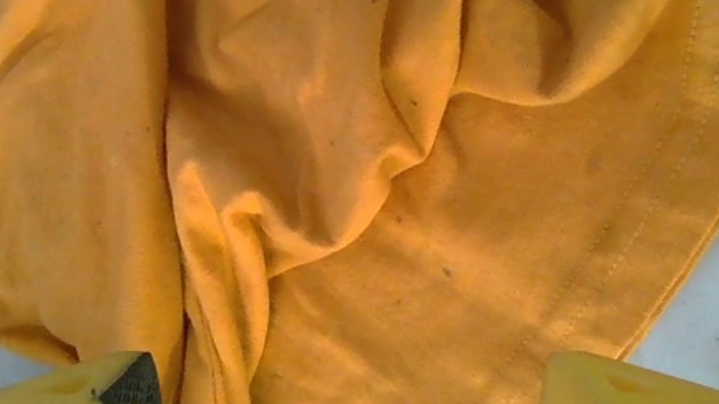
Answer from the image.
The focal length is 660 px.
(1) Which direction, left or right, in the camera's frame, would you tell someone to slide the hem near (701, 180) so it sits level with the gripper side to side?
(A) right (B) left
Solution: B
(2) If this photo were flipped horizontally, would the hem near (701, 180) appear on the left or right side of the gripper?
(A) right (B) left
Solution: B
